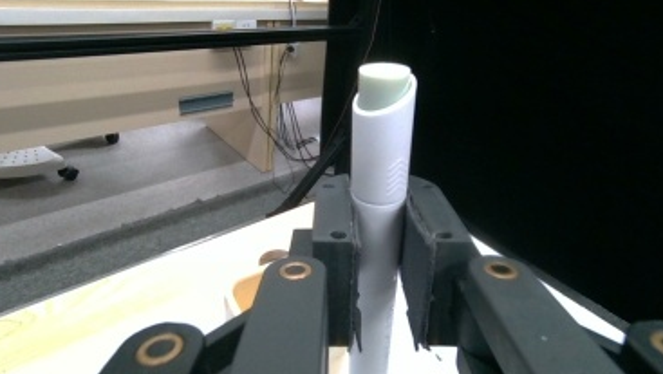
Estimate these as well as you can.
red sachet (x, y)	not in view
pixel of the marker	column 382, row 221
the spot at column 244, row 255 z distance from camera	51.2 cm
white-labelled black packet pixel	white-labelled black packet not visible
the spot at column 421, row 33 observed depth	142.2 cm
